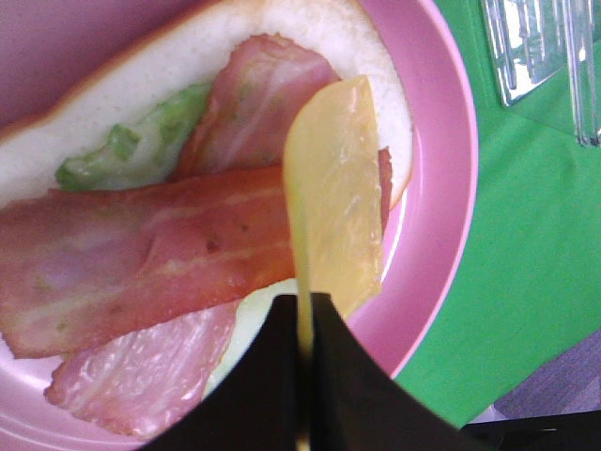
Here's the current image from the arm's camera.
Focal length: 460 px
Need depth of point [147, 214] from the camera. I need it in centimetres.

12.8

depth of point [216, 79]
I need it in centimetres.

12.7

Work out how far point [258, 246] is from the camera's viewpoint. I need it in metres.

0.147

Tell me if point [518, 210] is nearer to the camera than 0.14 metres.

No

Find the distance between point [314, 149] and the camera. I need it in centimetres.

13.6

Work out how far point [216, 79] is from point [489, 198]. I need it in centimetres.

17.2

